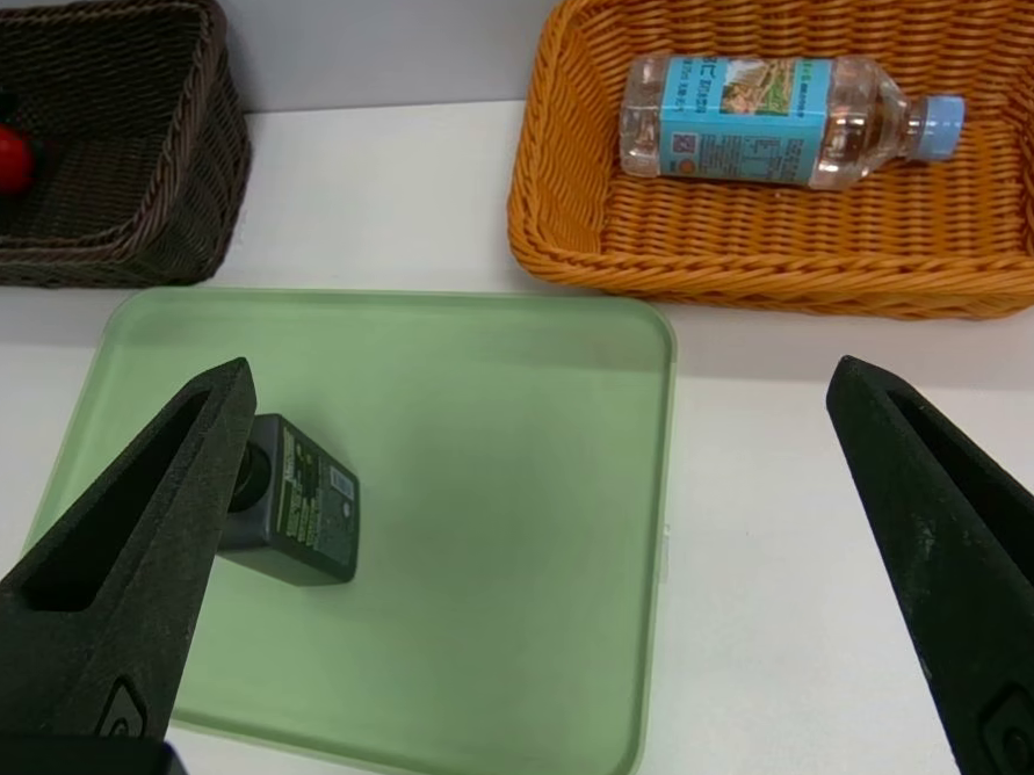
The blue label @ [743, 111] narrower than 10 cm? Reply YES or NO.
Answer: YES
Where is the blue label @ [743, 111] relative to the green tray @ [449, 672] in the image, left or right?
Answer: right
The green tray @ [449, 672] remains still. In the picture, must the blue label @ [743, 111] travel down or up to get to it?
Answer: down
